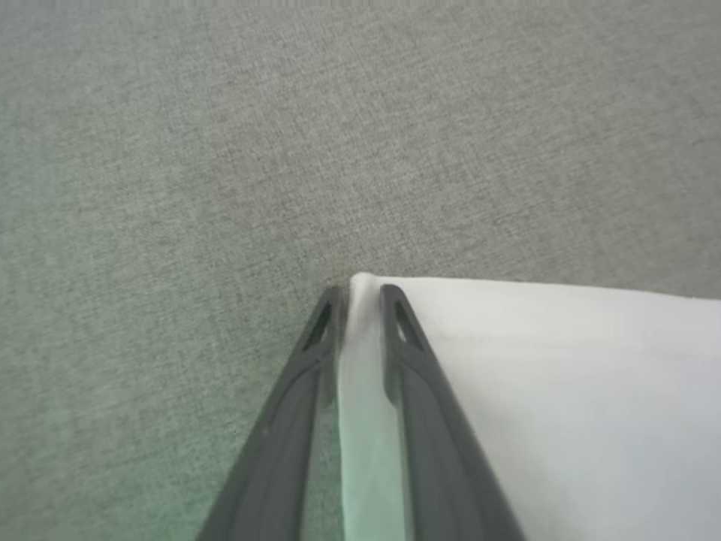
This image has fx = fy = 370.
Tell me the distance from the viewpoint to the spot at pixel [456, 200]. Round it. About 11 centimeters.
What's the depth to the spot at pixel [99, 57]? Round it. About 12 centimeters.
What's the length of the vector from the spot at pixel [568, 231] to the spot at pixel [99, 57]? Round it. About 16 centimeters.
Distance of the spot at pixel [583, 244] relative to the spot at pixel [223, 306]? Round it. About 11 centimeters.
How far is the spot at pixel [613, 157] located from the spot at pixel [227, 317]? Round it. About 13 centimeters.
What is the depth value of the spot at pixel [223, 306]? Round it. About 10 centimeters.
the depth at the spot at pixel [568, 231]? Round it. About 11 centimeters.
